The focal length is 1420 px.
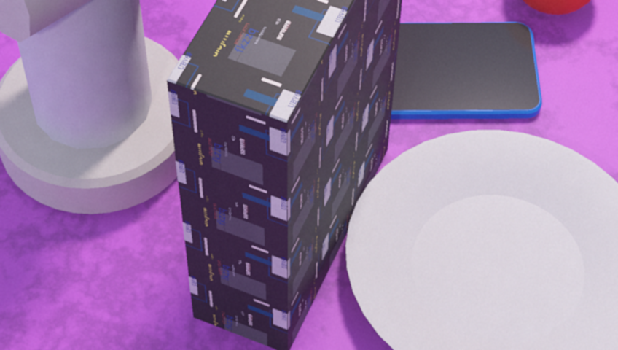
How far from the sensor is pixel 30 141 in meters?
0.846

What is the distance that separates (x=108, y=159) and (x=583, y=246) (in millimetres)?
287

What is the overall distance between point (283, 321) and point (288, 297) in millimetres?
28

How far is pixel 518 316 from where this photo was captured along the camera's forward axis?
817mm

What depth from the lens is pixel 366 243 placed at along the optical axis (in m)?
0.831

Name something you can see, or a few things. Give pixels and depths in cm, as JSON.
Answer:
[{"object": "plate", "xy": [488, 246], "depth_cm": 84.4}]

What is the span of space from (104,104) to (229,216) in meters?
0.142

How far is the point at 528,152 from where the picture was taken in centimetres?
87.0

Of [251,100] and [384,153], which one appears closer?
[251,100]

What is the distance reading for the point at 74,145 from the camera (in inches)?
33.13

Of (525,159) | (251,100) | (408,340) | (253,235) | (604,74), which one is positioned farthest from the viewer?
(604,74)

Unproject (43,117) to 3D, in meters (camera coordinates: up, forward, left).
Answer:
(0.034, 0.836, 0.156)

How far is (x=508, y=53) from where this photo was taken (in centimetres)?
92.4

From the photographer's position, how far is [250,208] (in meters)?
0.697

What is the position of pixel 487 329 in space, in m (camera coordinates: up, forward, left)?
(-0.088, 0.812, -0.102)

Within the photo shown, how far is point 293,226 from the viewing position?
0.708m

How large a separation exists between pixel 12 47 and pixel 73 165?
137 mm

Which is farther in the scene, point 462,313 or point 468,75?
point 468,75
